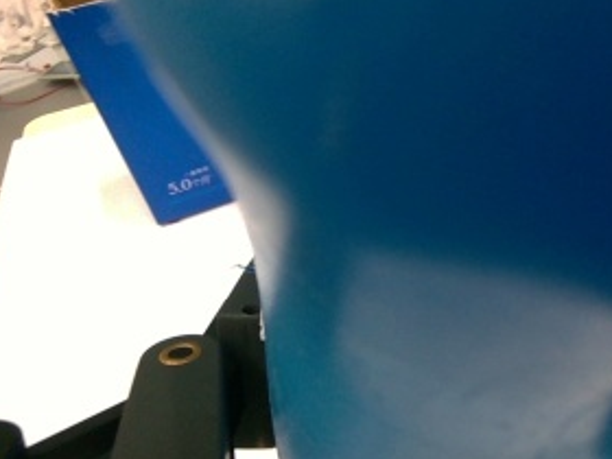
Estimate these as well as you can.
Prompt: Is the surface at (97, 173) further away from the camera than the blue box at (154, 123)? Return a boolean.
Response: True

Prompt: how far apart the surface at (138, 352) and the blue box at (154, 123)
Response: 6.1 inches.

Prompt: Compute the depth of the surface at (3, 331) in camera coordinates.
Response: 13.7 inches.

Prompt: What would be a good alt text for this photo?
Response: A blurry, shiny blue surface fills the right side of a close-up view, with dark gripper parts and a bright white surface at the left.

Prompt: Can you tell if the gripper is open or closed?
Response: No, a big blue object blocks too much of the gripper to tell whether it is open or closed.

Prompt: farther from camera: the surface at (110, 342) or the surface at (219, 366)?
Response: The surface at (110, 342).

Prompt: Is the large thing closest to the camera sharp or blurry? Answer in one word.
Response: Blurry

